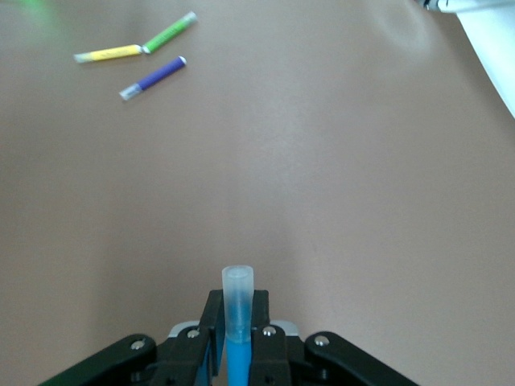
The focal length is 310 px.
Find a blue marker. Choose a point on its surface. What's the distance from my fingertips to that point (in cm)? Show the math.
Where the fingertips would meet: pixel (238, 307), depth ≈ 16.4 cm
Blue marker: pixel (178, 63), depth ≈ 56.4 cm
Forward = object depth - fingertip depth = 56.4 - 16.4 = 40.0 cm
Right of the fingertips ≈ -13.7 cm
Down from the fingertips ≈ -29.7 cm
Total distance = sqrt(forward^2 + right^2 + down^2) = sqrt(40.0^2 + (-13.7)^2 + (-29.7)^2) = 51.7 cm
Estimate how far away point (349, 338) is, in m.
0.332
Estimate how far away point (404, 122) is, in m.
0.457
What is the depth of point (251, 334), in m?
0.125
